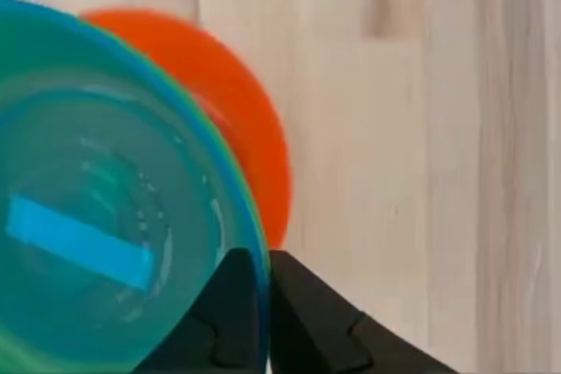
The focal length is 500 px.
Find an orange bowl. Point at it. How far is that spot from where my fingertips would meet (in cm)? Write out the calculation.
Where the fingertips would meet: at (272, 267), depth ≈ 10.9 cm
Orange bowl: at (180, 47), depth ≈ 21.3 cm
Ahead = object depth − fingertip depth = 21.3 − 10.9 = 10.4 cm
Right of the fingertips ≈ -2.9 cm
Down from the fingertips ≈ -7.6 cm
Distance = √(ahead² + right² + down²) = √(10.4² + (-2.9)² + (-7.6)²) = 13.2 cm
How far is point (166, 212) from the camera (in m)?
0.133
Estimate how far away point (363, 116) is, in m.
0.209
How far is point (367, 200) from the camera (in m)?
0.208
